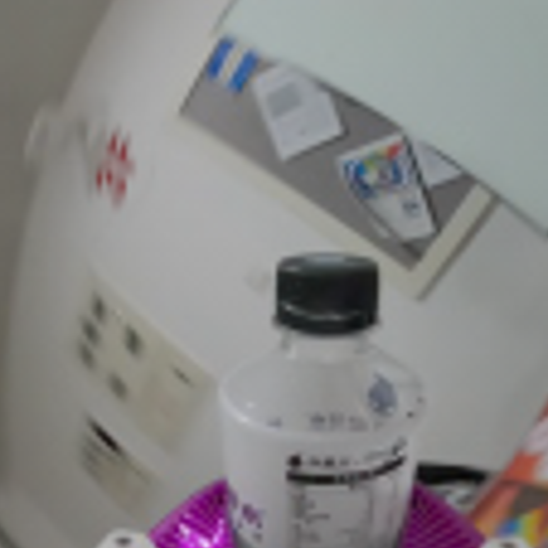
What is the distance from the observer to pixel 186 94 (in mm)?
1354

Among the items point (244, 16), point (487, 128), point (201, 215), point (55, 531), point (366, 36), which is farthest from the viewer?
point (55, 531)

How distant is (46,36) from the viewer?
1.33 m

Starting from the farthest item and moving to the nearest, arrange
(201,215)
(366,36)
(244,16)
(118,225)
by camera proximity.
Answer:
(118,225)
(201,215)
(244,16)
(366,36)

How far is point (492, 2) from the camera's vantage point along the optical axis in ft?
1.99

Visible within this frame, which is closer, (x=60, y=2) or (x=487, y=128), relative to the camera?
(x=487, y=128)

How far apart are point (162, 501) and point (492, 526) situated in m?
1.94

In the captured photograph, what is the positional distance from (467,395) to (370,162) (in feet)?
2.51

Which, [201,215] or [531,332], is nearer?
[531,332]

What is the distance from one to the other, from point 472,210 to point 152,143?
1.10 metres

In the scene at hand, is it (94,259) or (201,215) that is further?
(94,259)

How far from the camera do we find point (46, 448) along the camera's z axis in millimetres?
2293

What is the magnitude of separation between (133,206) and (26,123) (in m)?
0.71

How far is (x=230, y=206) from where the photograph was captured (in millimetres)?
1387

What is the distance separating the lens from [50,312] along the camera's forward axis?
191.6 cm

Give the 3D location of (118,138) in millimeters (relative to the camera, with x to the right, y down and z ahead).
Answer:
(-613, -536, 1523)

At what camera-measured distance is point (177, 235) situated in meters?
1.50

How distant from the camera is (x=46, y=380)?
208.0cm

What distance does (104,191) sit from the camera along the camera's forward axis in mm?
1603

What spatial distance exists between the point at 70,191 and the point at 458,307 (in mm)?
1603

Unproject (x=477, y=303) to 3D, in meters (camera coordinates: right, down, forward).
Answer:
(0.581, 0.075, 1.118)

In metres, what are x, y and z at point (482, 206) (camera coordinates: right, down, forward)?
(0.559, -0.196, 1.047)

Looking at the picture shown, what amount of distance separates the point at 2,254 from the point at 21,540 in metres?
2.42
